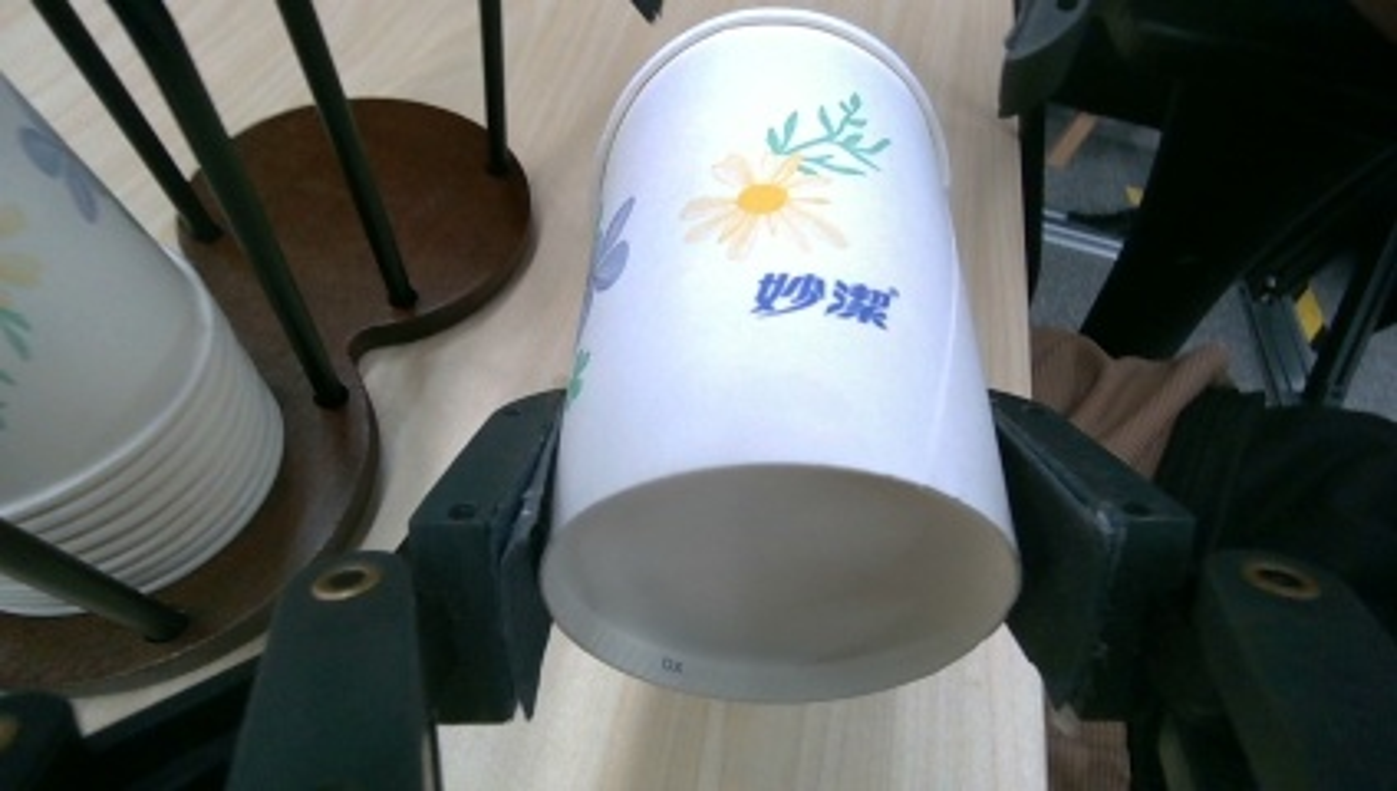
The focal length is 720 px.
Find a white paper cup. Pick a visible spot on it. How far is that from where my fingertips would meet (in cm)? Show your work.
Where the fingertips would meet: pixel (763, 436), depth: about 11.2 cm
White paper cup: pixel (782, 555), depth: about 6.8 cm
Ahead = object depth - fingertip depth = 6.8 - 11.2 = -4.4 cm
Right of the fingertips: about -0.2 cm
Down from the fingertips: about 0.9 cm
Total distance = sqrt(ahead^2 + right^2 + down^2) = sqrt((-4.4)^2 + (-0.2)^2 + 0.9^2) = 4.5 cm
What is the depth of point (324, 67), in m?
0.147
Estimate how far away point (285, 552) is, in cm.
16.7
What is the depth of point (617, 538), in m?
0.067
